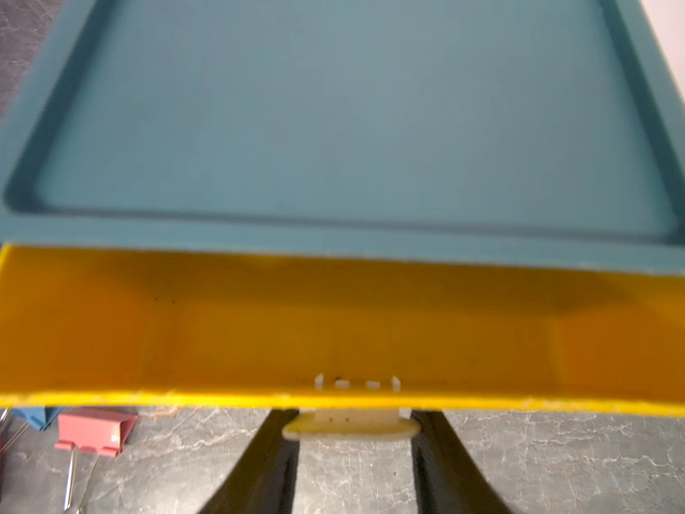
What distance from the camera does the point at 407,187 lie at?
67mm

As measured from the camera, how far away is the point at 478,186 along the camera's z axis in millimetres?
68

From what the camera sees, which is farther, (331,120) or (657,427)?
(657,427)

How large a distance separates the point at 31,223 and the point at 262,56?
0.06 m

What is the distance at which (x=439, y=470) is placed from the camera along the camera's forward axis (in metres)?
0.06

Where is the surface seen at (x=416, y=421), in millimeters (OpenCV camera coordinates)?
(21, 42, 80)

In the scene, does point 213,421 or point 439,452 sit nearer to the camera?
point 439,452

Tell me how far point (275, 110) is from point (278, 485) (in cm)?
8.8

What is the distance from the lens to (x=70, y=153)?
0.224 feet

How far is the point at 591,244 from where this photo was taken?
0.204 ft

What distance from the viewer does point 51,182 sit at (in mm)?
66

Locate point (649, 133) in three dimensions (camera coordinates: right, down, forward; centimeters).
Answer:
(8.2, -3.1, 7.4)

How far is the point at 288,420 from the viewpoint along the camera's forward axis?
8.3 centimetres

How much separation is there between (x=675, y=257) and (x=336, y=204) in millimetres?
77

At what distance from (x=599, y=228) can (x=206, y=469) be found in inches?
11.84

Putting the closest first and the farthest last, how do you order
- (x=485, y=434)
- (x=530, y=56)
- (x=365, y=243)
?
(x=365, y=243), (x=530, y=56), (x=485, y=434)

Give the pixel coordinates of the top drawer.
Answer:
[340,339]

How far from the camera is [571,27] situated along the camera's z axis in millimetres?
86
